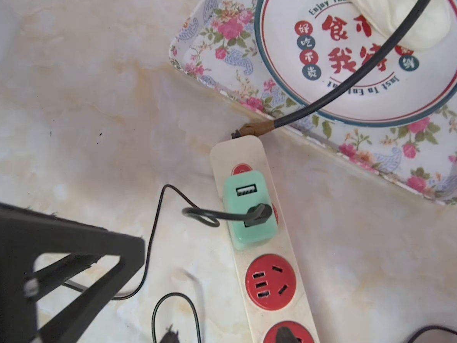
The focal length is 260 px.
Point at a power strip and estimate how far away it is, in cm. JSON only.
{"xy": [266, 263], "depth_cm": 19.5}
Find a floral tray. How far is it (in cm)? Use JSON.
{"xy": [425, 155], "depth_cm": 24.1}
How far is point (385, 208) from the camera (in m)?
0.233
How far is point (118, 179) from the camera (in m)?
0.248
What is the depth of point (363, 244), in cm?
22.6
